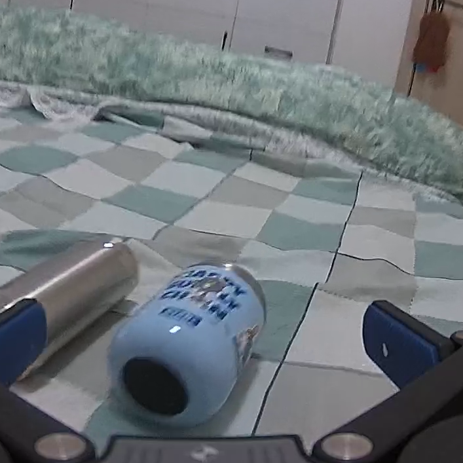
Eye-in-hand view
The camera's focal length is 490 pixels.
Prompt: Give me the width of the blue cup @ (189, 345), please. [centimeters]
Response: 8.0 centimetres

Prompt: Please identify which of the blue cup @ (189, 345) and the steel cup @ (65, 306) is nearest the camera.
Response: the blue cup

